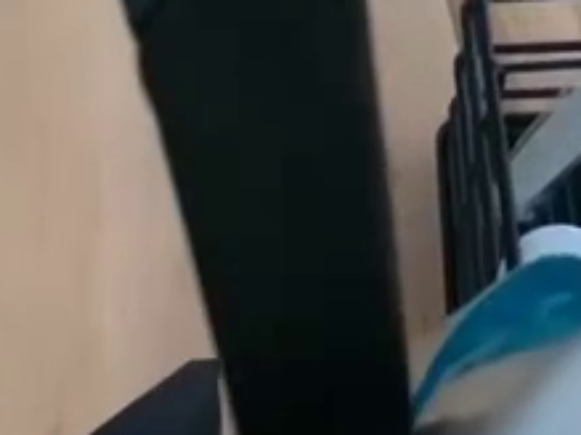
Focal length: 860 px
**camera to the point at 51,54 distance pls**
About 32.5 cm

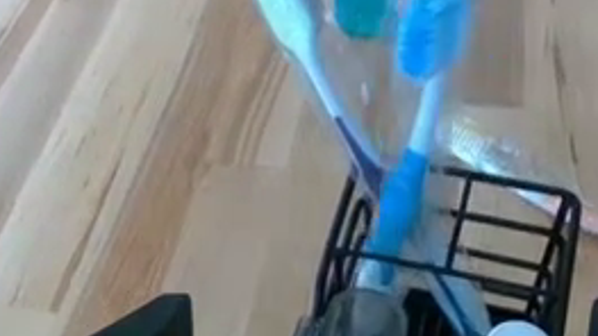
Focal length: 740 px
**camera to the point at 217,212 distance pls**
About 36.7 cm

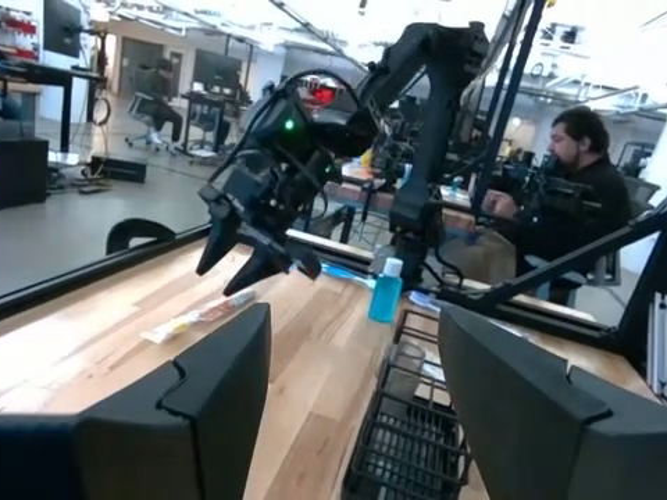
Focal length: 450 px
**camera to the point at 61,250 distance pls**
About 251.1 cm

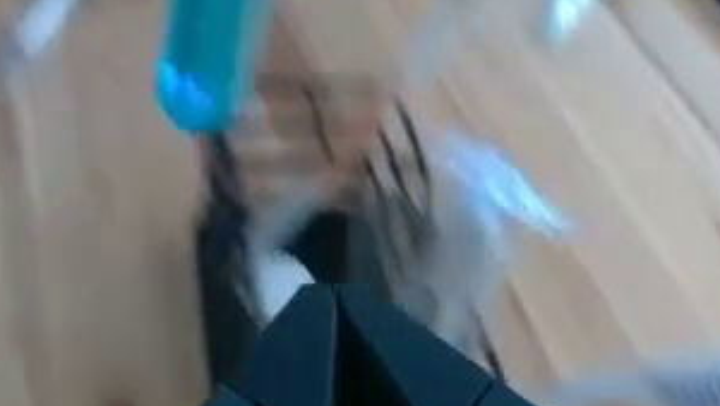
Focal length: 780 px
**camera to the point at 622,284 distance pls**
About 41.0 cm

